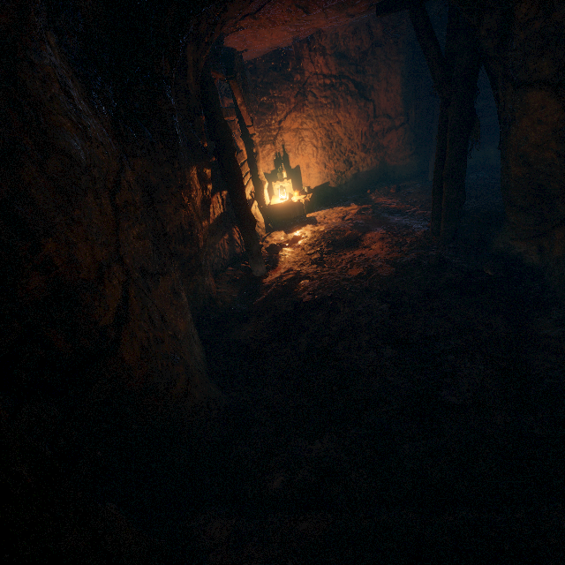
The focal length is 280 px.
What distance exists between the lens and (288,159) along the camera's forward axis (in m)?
10.1

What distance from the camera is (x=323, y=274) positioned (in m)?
5.83

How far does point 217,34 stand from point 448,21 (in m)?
3.57

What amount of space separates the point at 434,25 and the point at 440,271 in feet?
23.2

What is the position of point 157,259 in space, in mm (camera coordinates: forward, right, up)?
(3836, -1696, 318)

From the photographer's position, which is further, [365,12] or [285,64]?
[285,64]

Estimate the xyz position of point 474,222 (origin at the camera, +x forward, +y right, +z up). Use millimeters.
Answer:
(6465, 4394, 1364)

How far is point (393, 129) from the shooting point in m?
9.40

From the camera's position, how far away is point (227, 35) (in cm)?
577

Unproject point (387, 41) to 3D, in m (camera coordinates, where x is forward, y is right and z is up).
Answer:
(7.74, 2.89, 6.61)

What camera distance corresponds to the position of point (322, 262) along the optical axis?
6.50m

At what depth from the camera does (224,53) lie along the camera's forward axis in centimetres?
687

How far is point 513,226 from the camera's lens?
483cm

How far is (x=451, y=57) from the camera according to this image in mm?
4559

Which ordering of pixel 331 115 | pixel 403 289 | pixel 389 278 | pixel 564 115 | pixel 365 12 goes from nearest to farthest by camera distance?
1. pixel 564 115
2. pixel 403 289
3. pixel 389 278
4. pixel 365 12
5. pixel 331 115

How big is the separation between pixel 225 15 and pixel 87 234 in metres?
3.87

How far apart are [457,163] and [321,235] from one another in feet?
10.5

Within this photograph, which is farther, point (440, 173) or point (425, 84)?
point (425, 84)

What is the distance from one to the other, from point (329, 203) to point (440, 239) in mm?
4116

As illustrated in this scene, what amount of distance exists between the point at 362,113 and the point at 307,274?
254 inches

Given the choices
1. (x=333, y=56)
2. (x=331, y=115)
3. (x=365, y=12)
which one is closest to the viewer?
(x=365, y=12)

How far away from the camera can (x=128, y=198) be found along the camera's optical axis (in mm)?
3115

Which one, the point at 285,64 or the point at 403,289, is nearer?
the point at 403,289
